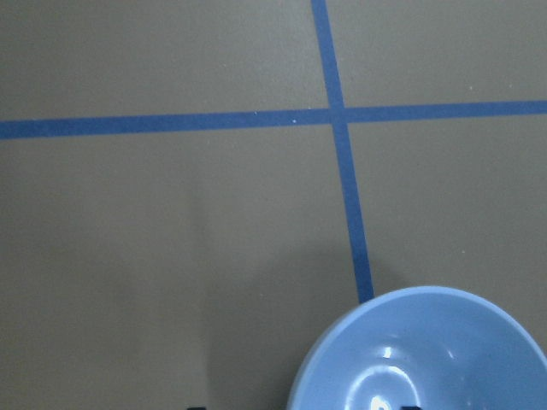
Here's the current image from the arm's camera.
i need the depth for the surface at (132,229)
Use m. 0.211 metres.
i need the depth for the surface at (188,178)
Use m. 0.221 metres.
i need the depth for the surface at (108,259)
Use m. 0.206 metres.
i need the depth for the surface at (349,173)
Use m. 0.241 metres.
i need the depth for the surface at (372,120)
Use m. 0.251 metres.
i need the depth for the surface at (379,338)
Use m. 0.208 metres.
